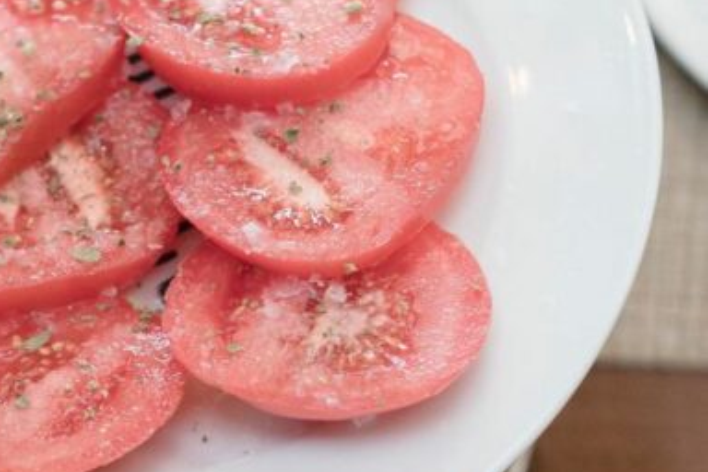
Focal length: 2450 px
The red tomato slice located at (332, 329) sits 64.5 centimeters from the camera.
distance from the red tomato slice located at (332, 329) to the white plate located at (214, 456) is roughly 4.6 centimeters
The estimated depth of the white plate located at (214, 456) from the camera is 64.8 centimeters.
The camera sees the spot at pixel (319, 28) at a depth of 66.9 centimeters.
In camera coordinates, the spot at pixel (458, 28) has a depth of 68.8 centimeters.
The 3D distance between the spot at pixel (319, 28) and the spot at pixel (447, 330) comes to 9.1 centimeters.
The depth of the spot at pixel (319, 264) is 64.3 centimeters.
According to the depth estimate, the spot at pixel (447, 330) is 63.5 centimeters from the camera.
